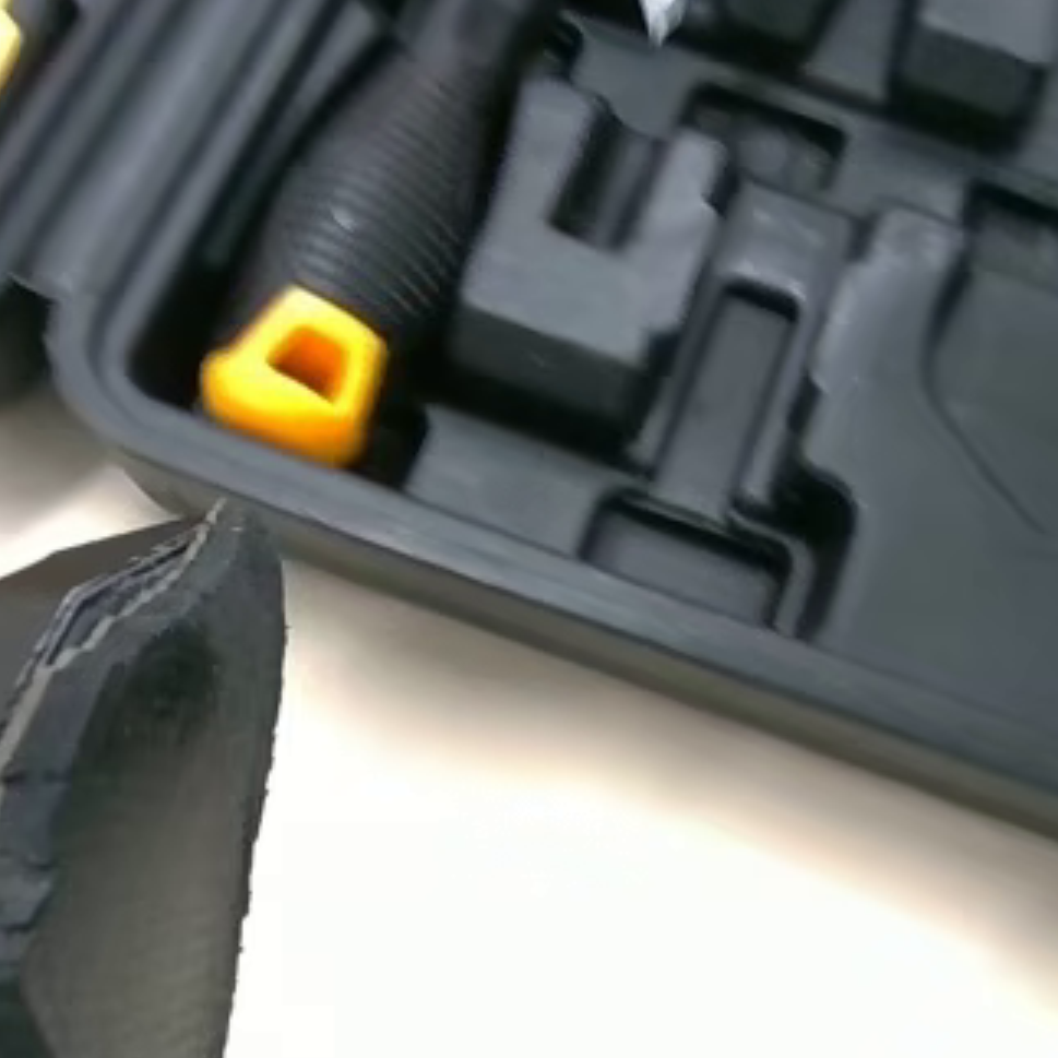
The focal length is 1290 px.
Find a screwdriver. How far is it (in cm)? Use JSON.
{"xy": [355, 263], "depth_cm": 16.2}
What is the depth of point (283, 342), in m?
0.155
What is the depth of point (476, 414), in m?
0.170
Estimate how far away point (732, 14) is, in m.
0.192
